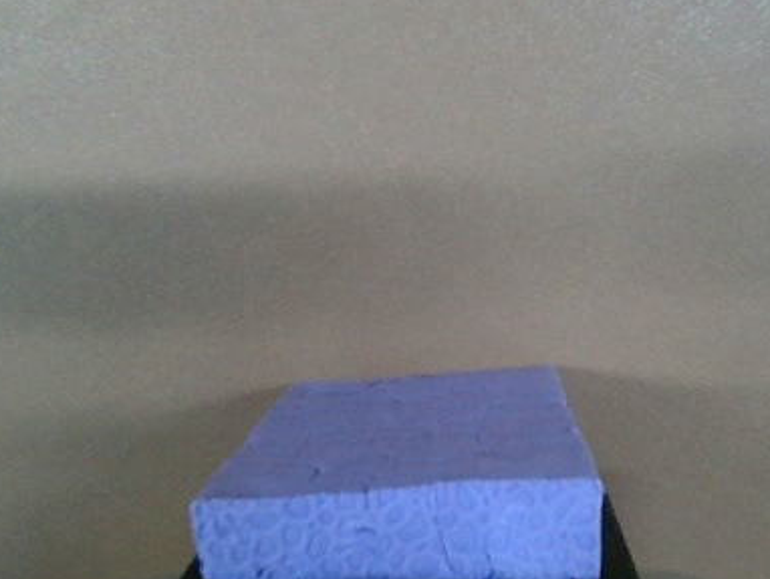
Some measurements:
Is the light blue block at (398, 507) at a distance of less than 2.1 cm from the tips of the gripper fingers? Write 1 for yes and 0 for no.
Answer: 0
